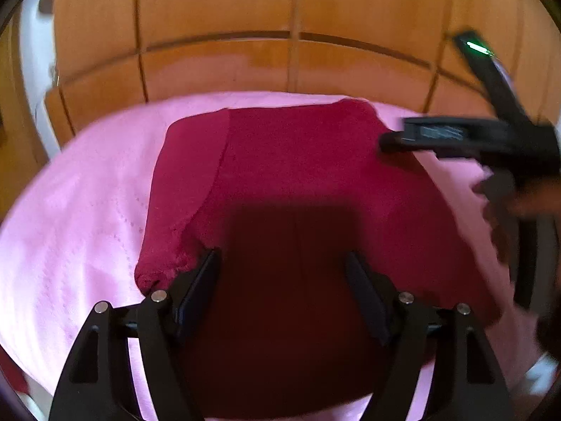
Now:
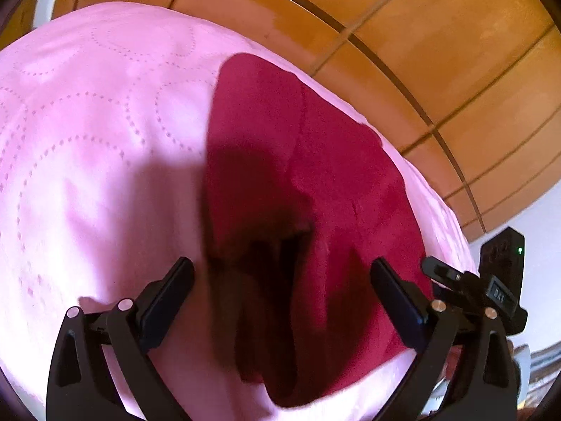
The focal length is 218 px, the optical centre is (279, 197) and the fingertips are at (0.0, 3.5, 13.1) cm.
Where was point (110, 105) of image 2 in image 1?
[107, 204]
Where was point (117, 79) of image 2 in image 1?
[109, 185]
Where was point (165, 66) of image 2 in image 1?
[141, 157]
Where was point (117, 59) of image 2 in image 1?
[106, 169]
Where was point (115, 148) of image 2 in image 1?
[111, 233]
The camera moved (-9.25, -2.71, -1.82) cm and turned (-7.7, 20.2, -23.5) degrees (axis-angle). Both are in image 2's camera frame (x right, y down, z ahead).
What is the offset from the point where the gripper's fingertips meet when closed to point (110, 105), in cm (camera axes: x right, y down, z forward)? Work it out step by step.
Same point in image 1: (107, 204)
Lens distortion: too large to triangulate
Depth by eye ≈ 12.4 cm
Right of the camera ≈ -13.6 cm
Down from the camera ≈ -7.3 cm
From the fingertips = (right, down, depth) − fingertips = (-13.6, -7.3, 12.4) − (0.0, 3.5, 13.1) = (-13.6, -10.8, -0.7) cm
If I closed now, would that point be between the fingertips? no
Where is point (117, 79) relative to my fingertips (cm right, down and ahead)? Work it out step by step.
Same point in image 1: (109, 185)
Lens distortion: too large to triangulate
Depth by eye ≈ 13.5 cm
Right of the camera ≈ -14.7 cm
Down from the camera ≈ -10.7 cm
From the fingertips = (right, down, depth) − fingertips = (-14.7, -10.7, 13.5) − (0.0, 3.5, 13.1) = (-14.7, -14.2, 0.4) cm
If I closed now, would that point be between the fingertips? no
